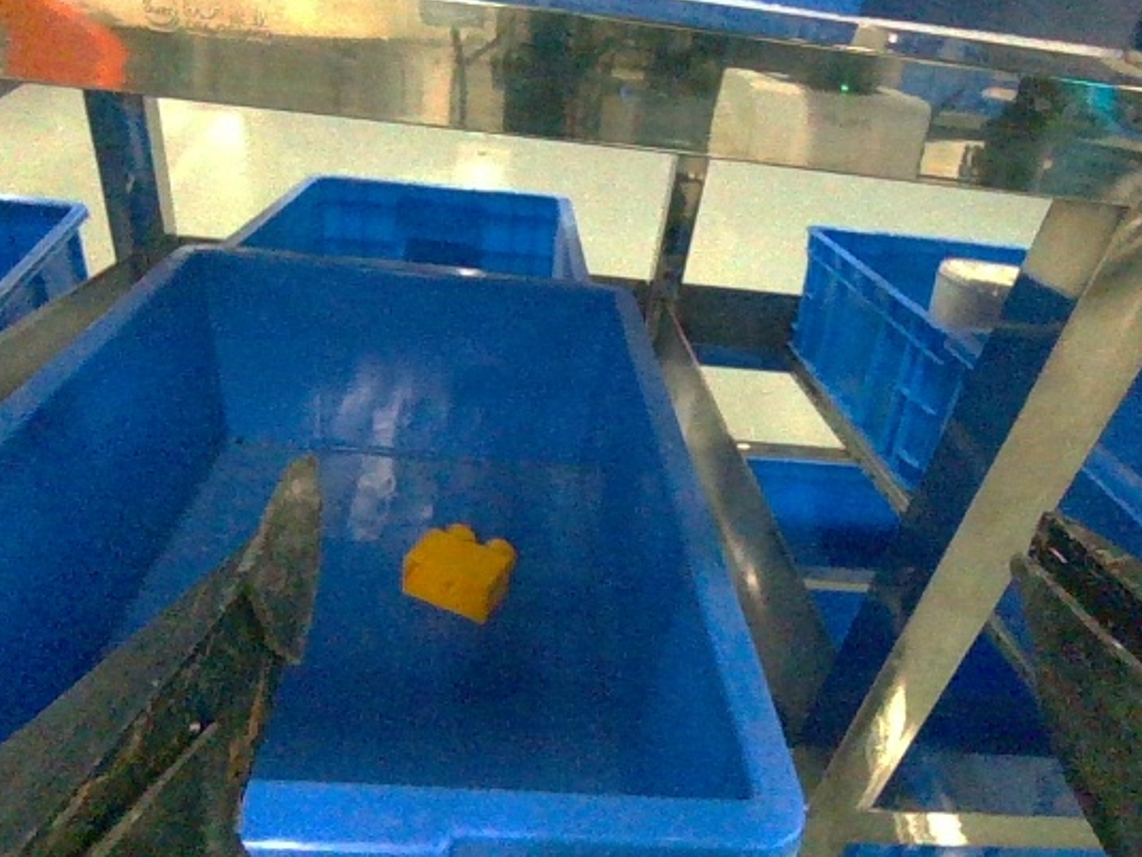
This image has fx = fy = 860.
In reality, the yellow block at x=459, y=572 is 7 cm wide.
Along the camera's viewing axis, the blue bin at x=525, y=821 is 26 cm out.
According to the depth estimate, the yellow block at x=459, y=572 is 57 cm from the camera.
